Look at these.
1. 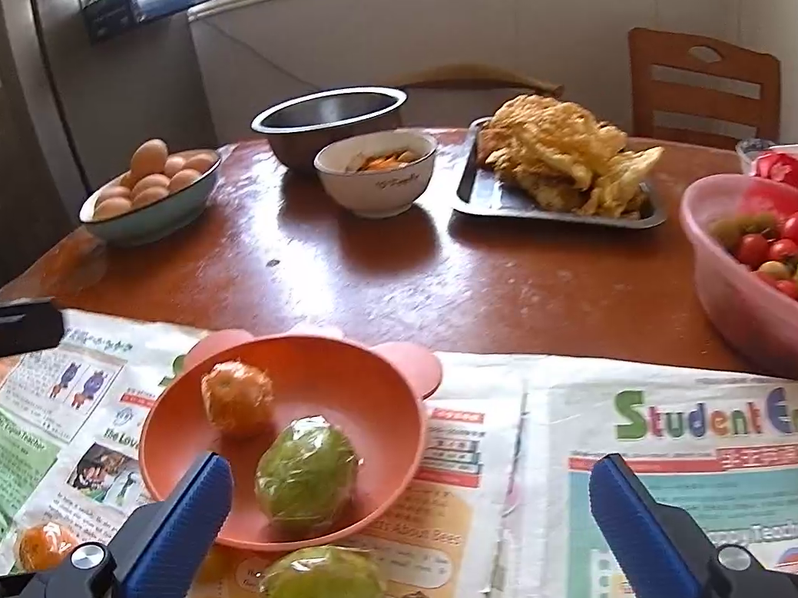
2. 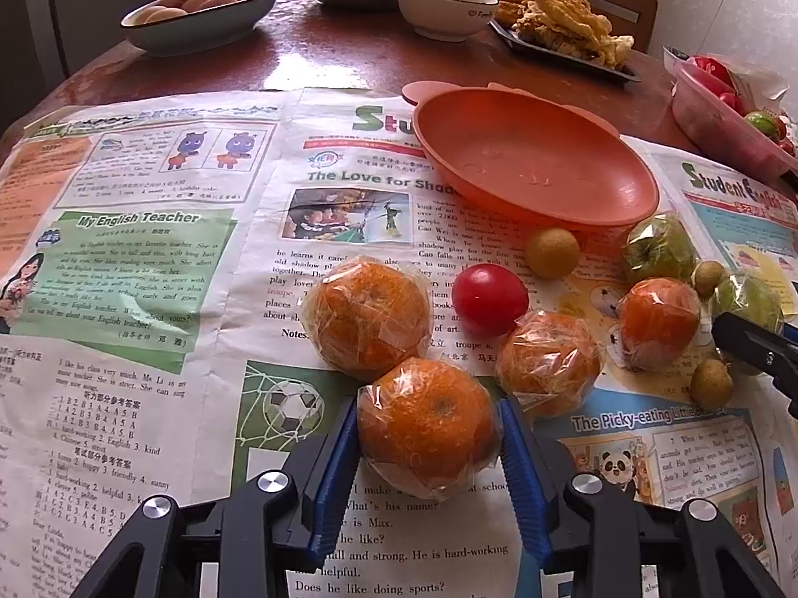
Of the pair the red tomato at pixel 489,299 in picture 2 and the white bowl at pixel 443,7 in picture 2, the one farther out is the white bowl.
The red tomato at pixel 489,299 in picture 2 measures 1 in across.
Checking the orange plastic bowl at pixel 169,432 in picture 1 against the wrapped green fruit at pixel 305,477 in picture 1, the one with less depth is the wrapped green fruit.
